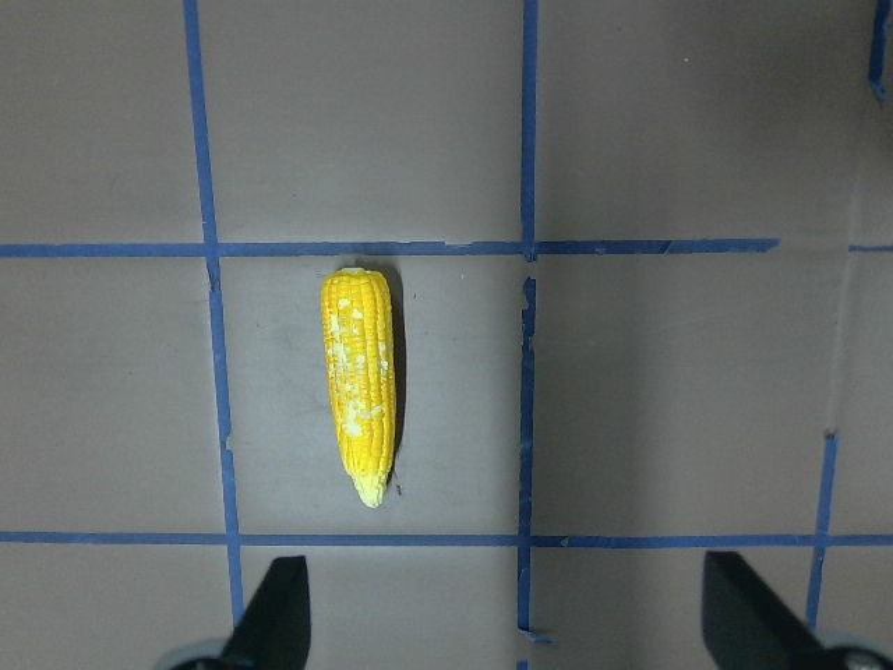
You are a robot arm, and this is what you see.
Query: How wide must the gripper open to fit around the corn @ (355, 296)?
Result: 4.7 cm.
